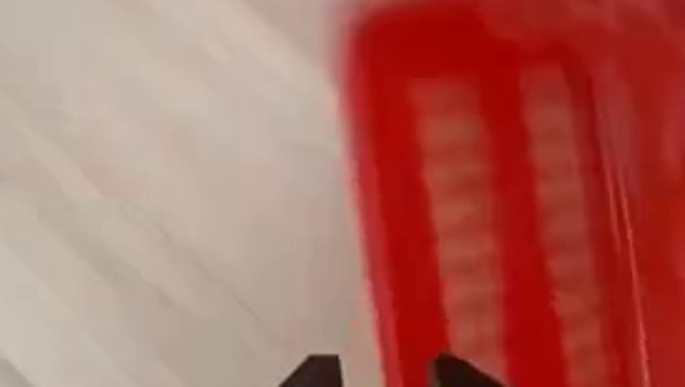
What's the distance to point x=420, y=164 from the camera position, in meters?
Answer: Point x=420, y=164 sits about 0.163 m away.
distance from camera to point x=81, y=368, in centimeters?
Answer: Its depth is about 17.7 cm.
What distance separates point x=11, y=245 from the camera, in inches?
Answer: About 7.0 in.
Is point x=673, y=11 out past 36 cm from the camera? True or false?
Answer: false
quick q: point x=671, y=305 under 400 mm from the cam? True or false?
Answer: true
